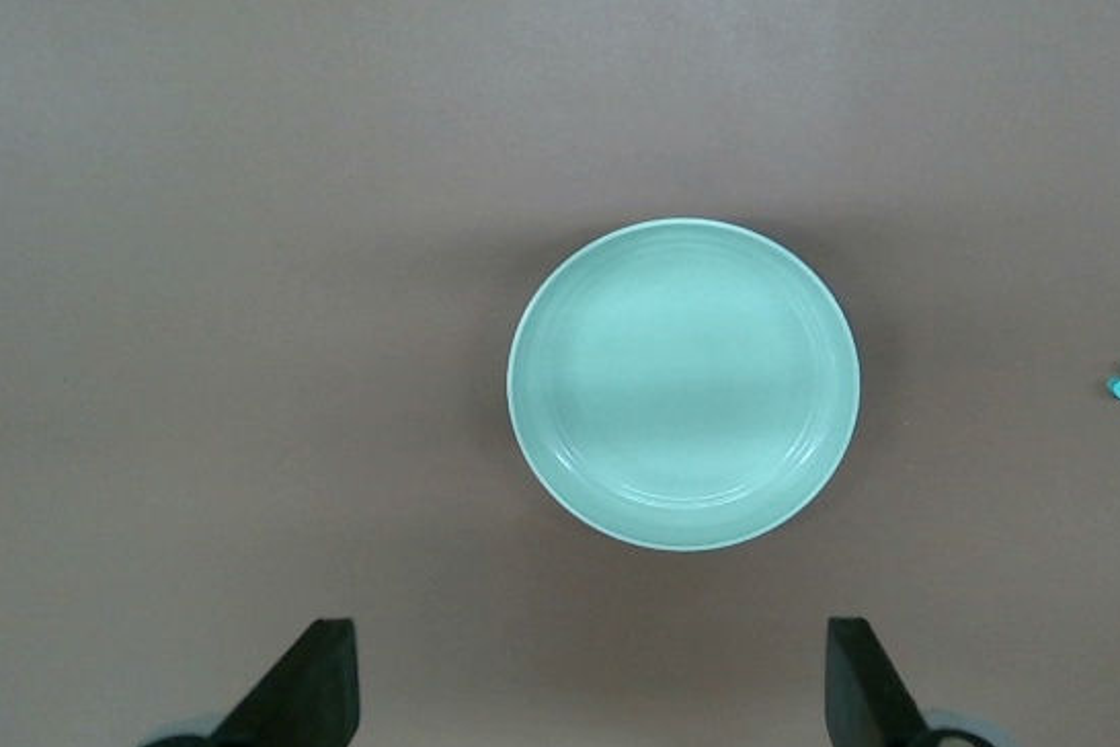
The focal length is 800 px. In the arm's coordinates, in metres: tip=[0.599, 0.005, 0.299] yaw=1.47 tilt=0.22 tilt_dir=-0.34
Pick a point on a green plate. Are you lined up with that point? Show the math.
Green plate: pixel (684, 384)
Where the gripper would land: (652, 287)
Error right in the image ≈ 0.018 m
Error up in the image ≈ -0.058 m
Image right, in the arm's axes = (cos(yaw), sin(yaw)) = (cos(1.47), sin(1.47)) = (0.101, 0.995)
Image up, in the arm's axes = (-sin(yaw), cos(yaw)) = (-0.995, 0.101)
Move = error right × image right + error up × image up = 0.018 × (0.101, 0.995) + (-0.058) × (-0.995, 0.101) = (0.060, 0.012) m
New position = tip + move = (0.599, 0.005) + (0.060, 0.012) = (0.659, 0.017) m
Length of the move = √(0.060² + 0.012²) = 0.061 m
Lined up (within 0.02 m)? 0.061 ≥ 0.02, so no
